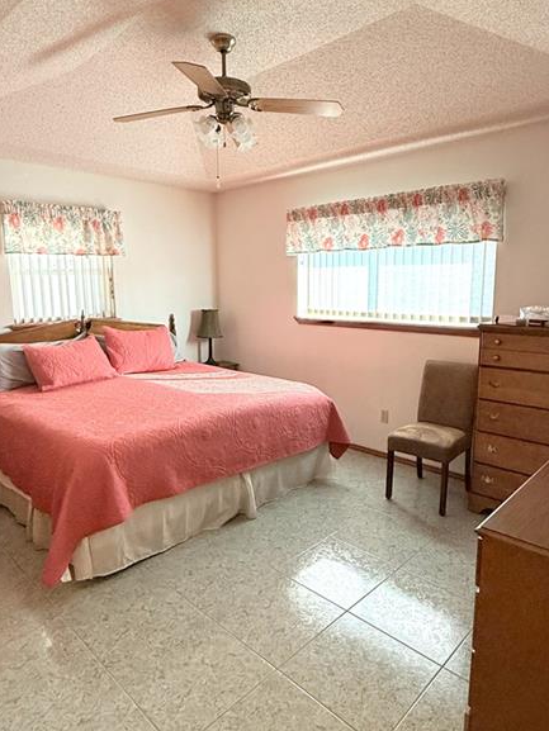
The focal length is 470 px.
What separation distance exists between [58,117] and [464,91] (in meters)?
2.57

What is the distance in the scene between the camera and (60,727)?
155 centimetres

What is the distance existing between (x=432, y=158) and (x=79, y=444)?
3060 mm

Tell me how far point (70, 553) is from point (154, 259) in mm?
3153

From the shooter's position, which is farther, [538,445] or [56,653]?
[538,445]

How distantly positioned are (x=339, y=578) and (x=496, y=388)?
1.43 m

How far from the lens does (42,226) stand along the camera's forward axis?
12.4 ft

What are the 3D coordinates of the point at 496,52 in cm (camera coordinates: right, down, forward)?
(112, -158, 232)

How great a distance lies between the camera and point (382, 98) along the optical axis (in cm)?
285

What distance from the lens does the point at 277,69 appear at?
269 cm

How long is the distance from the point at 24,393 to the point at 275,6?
2.81 metres

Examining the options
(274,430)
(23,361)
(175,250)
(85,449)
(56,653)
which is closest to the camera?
(56,653)

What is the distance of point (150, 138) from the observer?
3.61 metres

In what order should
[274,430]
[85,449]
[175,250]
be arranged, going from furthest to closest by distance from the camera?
[175,250]
[274,430]
[85,449]

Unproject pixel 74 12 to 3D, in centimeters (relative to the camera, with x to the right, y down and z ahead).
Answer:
(-90, -158, 206)

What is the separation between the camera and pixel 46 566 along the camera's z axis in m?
2.12

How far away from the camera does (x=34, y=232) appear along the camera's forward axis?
3.75 m

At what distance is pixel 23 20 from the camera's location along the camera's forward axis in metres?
2.06

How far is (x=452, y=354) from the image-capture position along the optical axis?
3.45 m

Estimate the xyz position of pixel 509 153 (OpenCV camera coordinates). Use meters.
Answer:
(1.55, -1.40, 3.05)

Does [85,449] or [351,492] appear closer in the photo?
[85,449]

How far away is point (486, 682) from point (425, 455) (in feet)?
5.30
